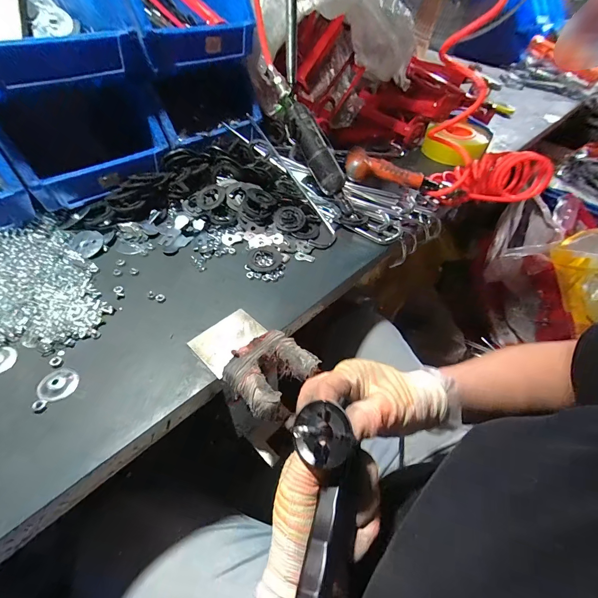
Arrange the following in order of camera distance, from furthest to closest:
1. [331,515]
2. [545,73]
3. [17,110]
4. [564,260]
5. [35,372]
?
[545,73] → [564,260] → [17,110] → [35,372] → [331,515]

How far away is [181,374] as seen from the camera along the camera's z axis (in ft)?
1.039

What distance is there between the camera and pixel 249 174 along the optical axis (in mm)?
503

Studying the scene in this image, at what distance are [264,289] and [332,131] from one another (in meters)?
0.463

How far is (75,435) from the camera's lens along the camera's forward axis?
0.274 meters

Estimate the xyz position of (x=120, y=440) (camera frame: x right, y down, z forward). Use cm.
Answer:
(-15.8, 12.6, 27.4)

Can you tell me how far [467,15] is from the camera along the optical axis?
3.376ft

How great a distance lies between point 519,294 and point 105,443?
101.6cm

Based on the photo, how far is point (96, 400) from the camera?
294 millimetres

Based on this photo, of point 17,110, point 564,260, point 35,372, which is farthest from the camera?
point 564,260

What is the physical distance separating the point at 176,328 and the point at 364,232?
314mm

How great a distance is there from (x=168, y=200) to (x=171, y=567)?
1.584ft

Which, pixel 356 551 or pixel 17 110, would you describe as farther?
pixel 17 110

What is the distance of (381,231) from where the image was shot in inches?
19.58

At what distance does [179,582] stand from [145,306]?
0.298 meters

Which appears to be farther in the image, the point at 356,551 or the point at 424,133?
the point at 424,133

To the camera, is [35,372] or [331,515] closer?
[331,515]

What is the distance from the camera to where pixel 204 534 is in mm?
367

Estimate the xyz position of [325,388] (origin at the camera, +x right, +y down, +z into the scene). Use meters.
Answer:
(0.022, 0.076, 0.264)

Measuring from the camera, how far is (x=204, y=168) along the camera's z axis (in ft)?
1.645

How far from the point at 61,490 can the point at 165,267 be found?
0.853 ft

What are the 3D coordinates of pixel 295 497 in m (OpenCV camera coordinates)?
(-0.002, 0.136, 0.212)

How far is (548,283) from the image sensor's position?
832 millimetres
